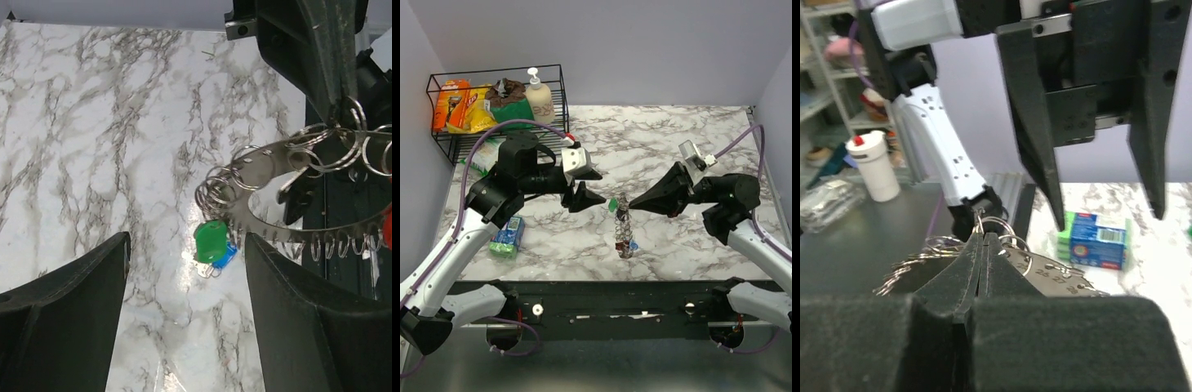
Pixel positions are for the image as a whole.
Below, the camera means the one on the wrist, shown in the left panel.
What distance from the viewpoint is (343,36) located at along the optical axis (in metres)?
0.130

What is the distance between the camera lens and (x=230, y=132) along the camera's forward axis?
0.575 m

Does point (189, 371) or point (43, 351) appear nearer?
point (43, 351)

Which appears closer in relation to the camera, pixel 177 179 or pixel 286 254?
pixel 286 254

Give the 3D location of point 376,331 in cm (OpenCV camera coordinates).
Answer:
(2.5, 1.9, 4.4)

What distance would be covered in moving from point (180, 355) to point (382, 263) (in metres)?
0.312

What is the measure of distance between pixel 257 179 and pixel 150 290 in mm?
338

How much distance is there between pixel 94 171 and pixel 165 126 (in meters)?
0.151

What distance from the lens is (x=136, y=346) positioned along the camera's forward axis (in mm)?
426

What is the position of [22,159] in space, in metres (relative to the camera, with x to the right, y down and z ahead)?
(-0.314, -0.066, 0.580)

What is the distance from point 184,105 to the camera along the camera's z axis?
609 millimetres

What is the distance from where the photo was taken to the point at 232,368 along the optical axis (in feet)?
1.334

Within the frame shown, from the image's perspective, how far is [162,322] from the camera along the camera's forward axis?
438mm

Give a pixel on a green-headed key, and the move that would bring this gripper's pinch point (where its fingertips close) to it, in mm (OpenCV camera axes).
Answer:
(210, 240), offset (14, 8, 56)

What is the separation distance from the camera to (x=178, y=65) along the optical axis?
659 millimetres

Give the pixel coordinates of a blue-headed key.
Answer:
(224, 257)

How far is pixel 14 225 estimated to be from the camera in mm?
522

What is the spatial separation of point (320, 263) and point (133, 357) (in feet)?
0.960

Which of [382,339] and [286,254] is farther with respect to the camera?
[286,254]
